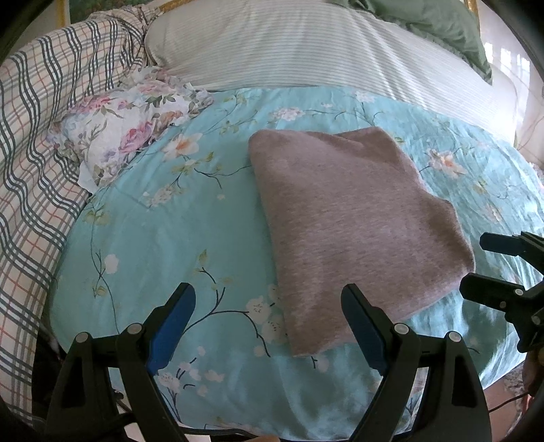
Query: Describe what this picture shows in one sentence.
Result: A plain greyish-brown cloth lies spread on a blue-green floral sheet, with a checked cloth and a pink floral piece of bedding on the left and black gripper parts in the foreground.
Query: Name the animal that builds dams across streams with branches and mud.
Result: The beaver
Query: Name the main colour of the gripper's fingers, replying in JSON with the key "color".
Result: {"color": "black"}
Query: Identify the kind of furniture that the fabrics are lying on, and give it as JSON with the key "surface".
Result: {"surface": "bed"}
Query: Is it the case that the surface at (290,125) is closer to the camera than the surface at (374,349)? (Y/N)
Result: N
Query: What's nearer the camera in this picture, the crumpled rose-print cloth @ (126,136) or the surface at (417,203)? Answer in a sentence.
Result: In the depth comparison of the crumpled rose-print cloth @ (126,136) and the surface at (417,203), the closer one is the surface at (417,203).
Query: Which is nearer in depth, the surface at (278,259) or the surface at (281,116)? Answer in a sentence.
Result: In the depth comparison of the surface at (278,259) and the surface at (281,116), the closer one is the surface at (278,259).
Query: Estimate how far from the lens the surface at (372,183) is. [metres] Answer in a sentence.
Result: Seen from the camera, the surface at (372,183) lies at a depth of 0.228 meters.
